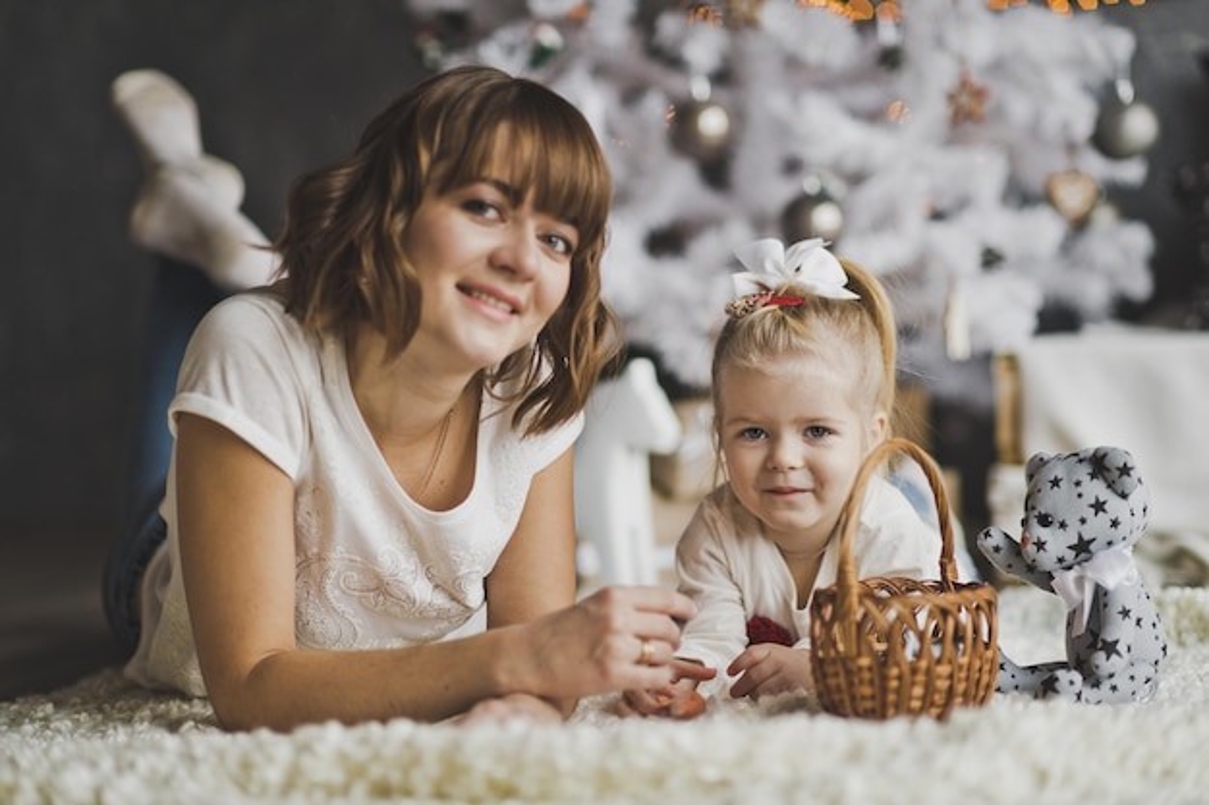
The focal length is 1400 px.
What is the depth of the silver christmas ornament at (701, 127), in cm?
264.6
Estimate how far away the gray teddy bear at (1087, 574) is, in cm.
116.9
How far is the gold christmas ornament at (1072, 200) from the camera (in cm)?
286.1
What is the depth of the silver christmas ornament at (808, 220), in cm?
258.6
